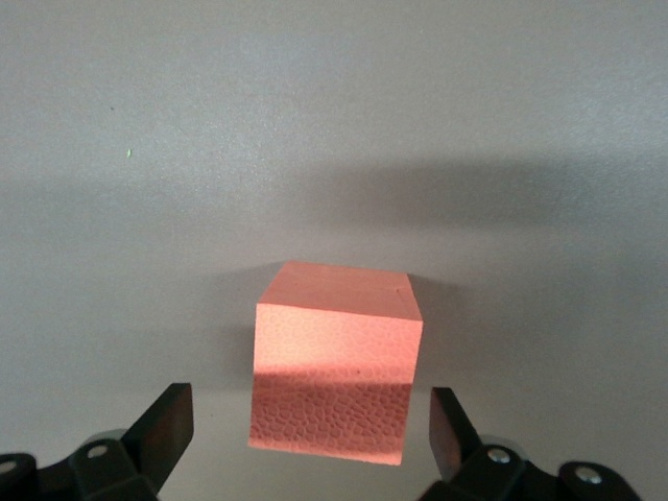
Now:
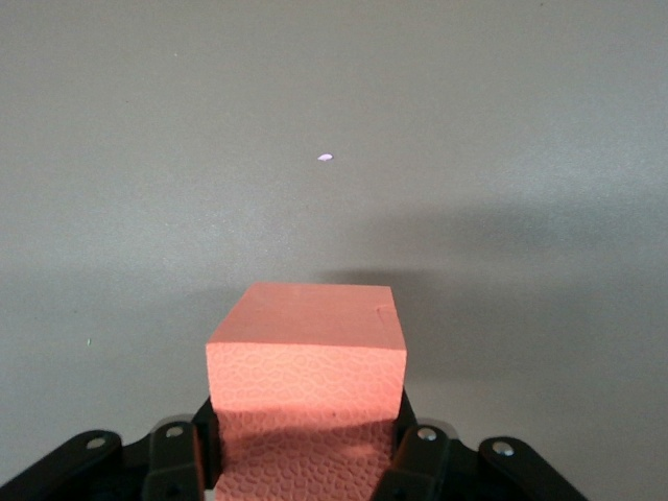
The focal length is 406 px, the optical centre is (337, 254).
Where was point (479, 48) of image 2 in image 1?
out of view
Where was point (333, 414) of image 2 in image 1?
moved
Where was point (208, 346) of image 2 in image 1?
moved
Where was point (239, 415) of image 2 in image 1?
moved
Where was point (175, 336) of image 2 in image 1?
[250, 156]
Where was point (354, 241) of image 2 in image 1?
[519, 40]
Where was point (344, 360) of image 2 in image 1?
moved
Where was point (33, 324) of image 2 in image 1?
[56, 121]
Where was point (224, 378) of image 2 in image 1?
moved
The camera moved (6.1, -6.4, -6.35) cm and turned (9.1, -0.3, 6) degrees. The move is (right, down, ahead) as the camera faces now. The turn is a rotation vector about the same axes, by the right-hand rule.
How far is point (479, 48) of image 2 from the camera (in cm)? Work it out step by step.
In image 1: out of view, so can't triangulate
Estimated depth ~ 24.0 cm
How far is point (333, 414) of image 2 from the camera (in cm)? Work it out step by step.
In image 1: it moved, so can't triangulate
Estimated depth ~ 12.3 cm
